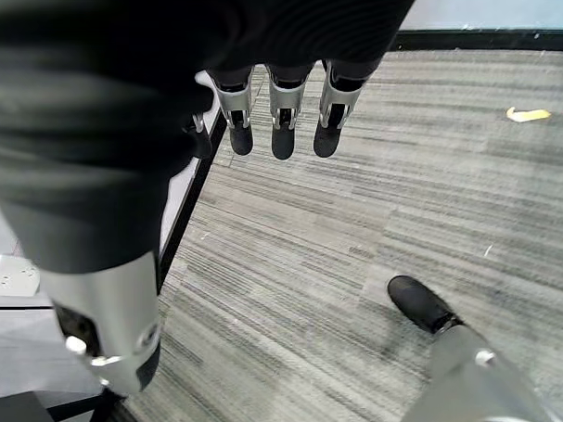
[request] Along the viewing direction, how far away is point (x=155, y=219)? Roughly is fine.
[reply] 7 cm
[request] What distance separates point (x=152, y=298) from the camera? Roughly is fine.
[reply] 8 cm
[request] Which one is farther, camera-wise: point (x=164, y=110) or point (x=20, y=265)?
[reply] point (x=20, y=265)
